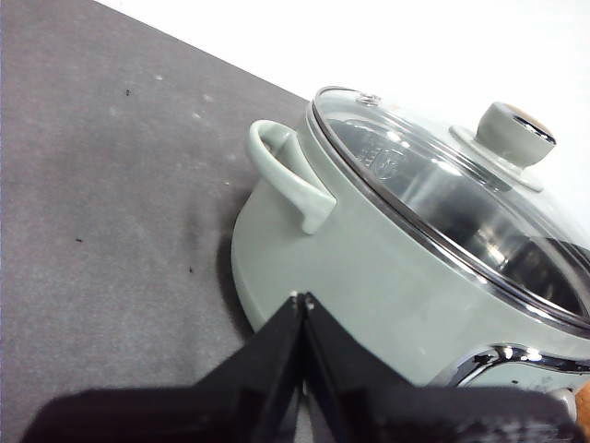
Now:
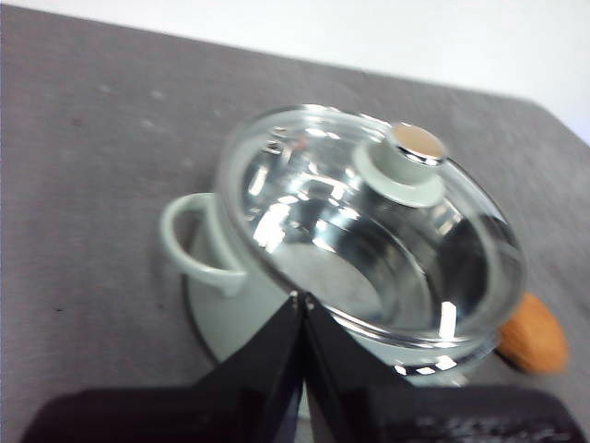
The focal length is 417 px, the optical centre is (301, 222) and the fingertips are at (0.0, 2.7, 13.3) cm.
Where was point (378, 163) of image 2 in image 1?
[481, 135]
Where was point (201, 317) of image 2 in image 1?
[249, 273]
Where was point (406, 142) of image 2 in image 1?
[521, 114]
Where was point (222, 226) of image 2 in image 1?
[309, 153]
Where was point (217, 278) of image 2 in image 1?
[304, 194]
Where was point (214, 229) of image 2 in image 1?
[299, 155]
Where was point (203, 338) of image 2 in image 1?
[241, 303]
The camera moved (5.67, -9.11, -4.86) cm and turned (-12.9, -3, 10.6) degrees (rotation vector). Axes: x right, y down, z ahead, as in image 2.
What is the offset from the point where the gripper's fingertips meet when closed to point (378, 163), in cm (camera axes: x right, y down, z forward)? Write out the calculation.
Match in image 1: (481, 135)
Lens distortion: small
Without the rotation = (481, 135) rotated by (12.9, 3, -10.6) degrees = (494, -12)
Shift in y = -12 - 163 = -175 px
Pixels from centre = -12 - 222 = -234 px
Depth = (focal length * move down - pixels from centre * move ahead) / shift = (417 * (-9.11) - (-234) * (-4.86)) / (-175) = (-3798.87 - 1137.24) / (-175) = -4936.11 / (-175) = 28.2 cm
Right of the camera = (x - centre x) * depth / focal length = (378 - 301) * 28.2 / 417 = 5.2 cm
Down from the camera = (y - centre y) * depth / focal length = (163 - 222) * 28.2 / 417 = -4.0 cm
From the fingertips = (right, down, depth) - fingertips = (5.2, -4.0, 28.2) - (0.0, 2.7, 13.3) = (5.2, -6.7, 14.9) cm
Would the fingertips close on that exact spot? no
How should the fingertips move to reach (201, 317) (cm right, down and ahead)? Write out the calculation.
Match in image 1: (249, 273)
Lens distortion: small
Without the rotation = (249, 273) rotated by (12.9, 3, -10.6) degrees = (273, 186)
Shift in y = 186 - 317 = -131 px
Pixels from centre = 186 - 222 = -36 px
Depth = (focal length * move down - pixels from centre * move ahead) / shift = (417 * (-9.11) - (-36) * (-4.86)) / (-131) = (-3798.87 - 174.96) / (-131) = -3973.83 / (-131) = 30.3 cm
Right of the camera = (x - centre x) * depth / focal length = (201 - 301) * 30.3 / 417 = -7.3 cm
Down from the camera = (y - centre y) * depth / focal length = (317 - 222) * 30.3 / 417 = 6.9 cm
From the fingertips = (right, down, depth) - fingertips = (-7.3, 6.9, 30.3) - (0.0, 2.7, 13.3) = (-7.3, 4.2, 17.0) cm
Would the fingertips close on that exact spot? no
